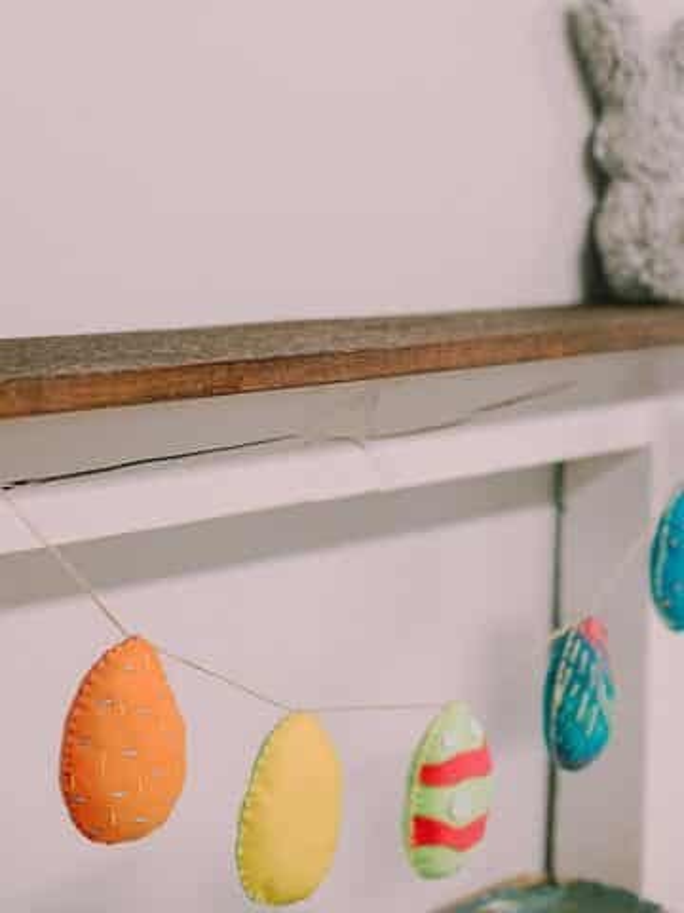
At its longest, the blue felt egg near (x=578, y=695) measures roughly 6.9cm.
In reality, the orange felt egg near (x=122, y=746) is 4.6cm wide.
A string stretched from the orange felt egg near (x=122, y=746) to the blue felt egg near (x=578, y=695) would measure 26.4cm.
In real life, the orange felt egg near (x=122, y=746) is about 7.7cm long.
The object referred to as the green felt egg with red stripe near (x=447, y=794) is roughly 7.5cm long.
Weighing the orange felt egg near (x=122, y=746) against the blue felt egg near (x=578, y=695) for camera distance, the nearer is the orange felt egg.
